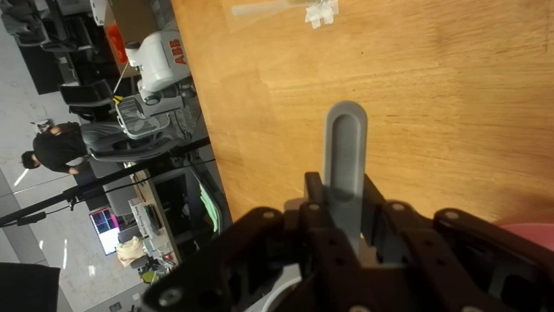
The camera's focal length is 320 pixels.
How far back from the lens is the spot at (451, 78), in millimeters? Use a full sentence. The z-distance from the camera to the spot at (451, 78) is 229 millimetres.
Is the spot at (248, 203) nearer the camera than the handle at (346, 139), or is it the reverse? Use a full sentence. Of the spot at (248, 203) and the handle at (346, 139), the one in front from the camera's view is the handle at (346, 139).
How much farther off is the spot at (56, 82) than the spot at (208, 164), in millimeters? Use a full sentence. From the camera, the spot at (56, 82) is more distant than the spot at (208, 164) by 2601 millimetres.
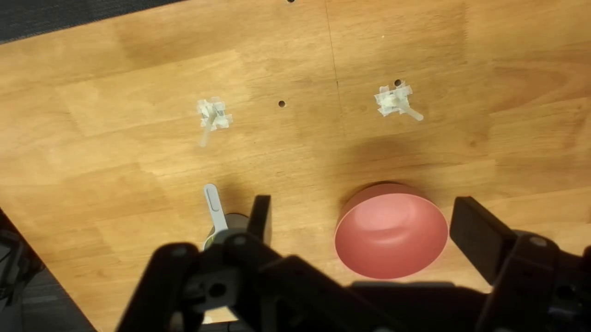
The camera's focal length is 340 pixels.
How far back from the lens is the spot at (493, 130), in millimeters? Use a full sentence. The z-distance from the camera to the spot at (493, 130) is 487 millimetres.
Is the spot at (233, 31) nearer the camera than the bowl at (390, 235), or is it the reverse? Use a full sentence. Of the spot at (233, 31) and the bowl at (390, 235), the one in front from the camera's view is the spot at (233, 31).
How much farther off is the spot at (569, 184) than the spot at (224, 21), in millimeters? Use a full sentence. From the camera, the spot at (569, 184) is more distant than the spot at (224, 21) by 102 millimetres.
